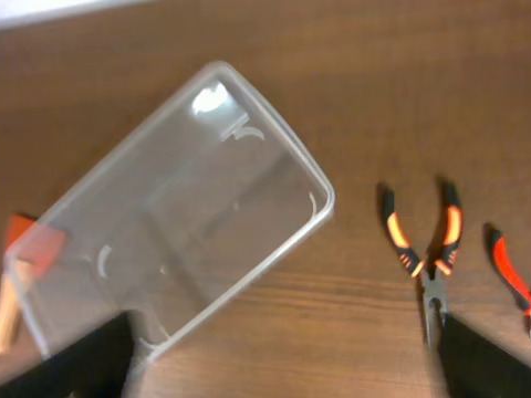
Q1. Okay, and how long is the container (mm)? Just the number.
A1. 427

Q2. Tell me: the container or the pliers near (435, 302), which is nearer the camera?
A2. pliers

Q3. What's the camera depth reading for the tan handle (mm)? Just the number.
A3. 468

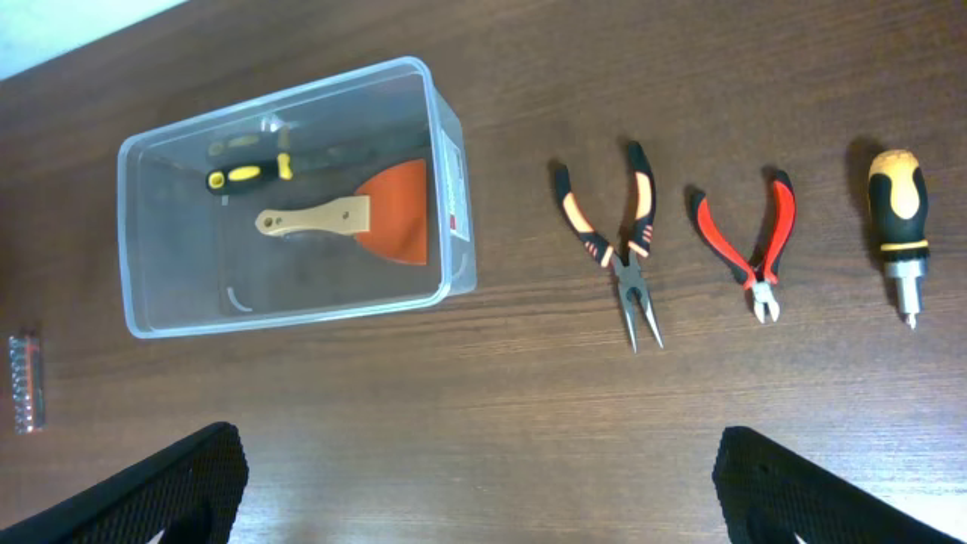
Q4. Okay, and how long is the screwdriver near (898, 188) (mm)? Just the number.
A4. 110

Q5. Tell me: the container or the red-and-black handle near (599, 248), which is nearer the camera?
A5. red-and-black handle

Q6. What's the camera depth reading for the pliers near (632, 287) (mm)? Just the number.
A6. 388

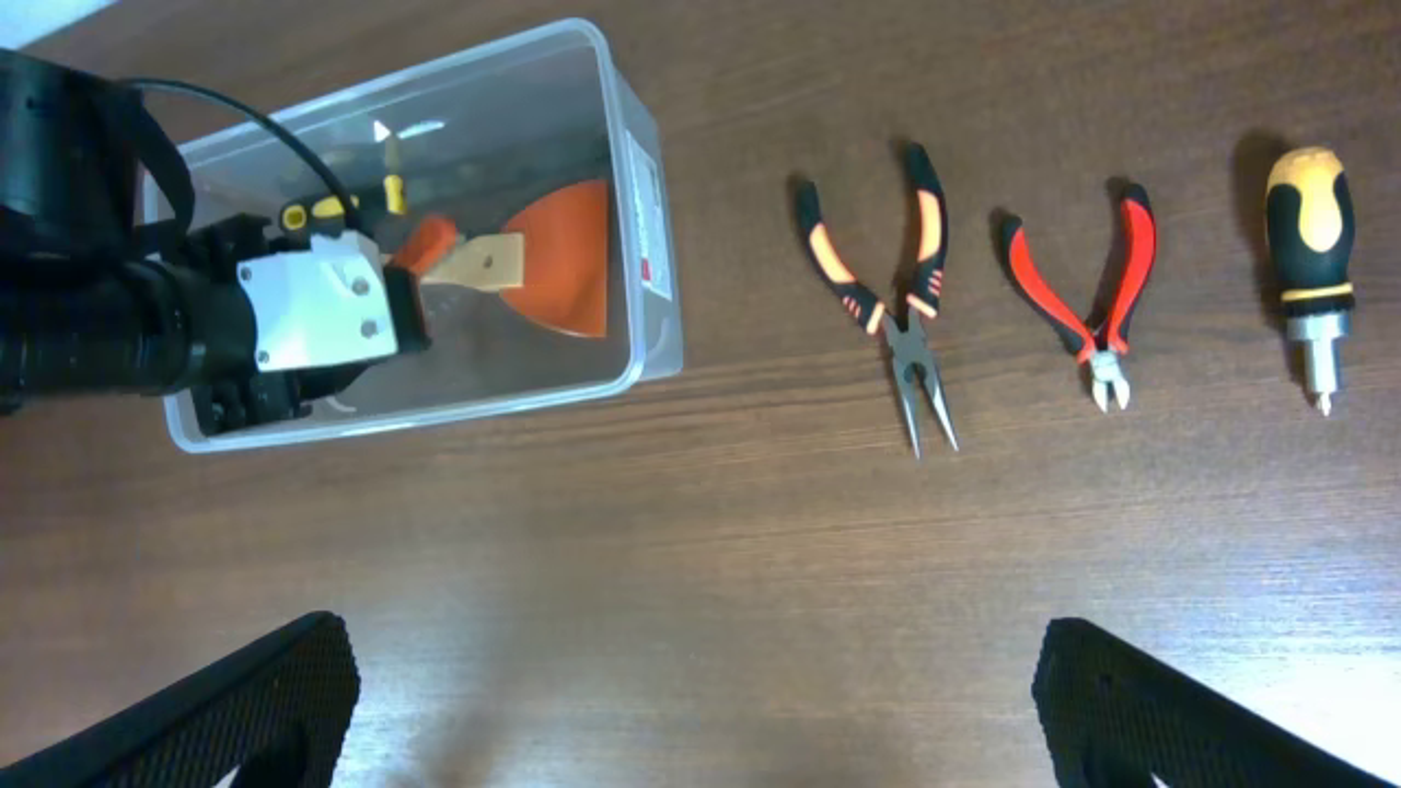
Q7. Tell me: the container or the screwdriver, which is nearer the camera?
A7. screwdriver

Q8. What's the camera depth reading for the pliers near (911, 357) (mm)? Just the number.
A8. 380

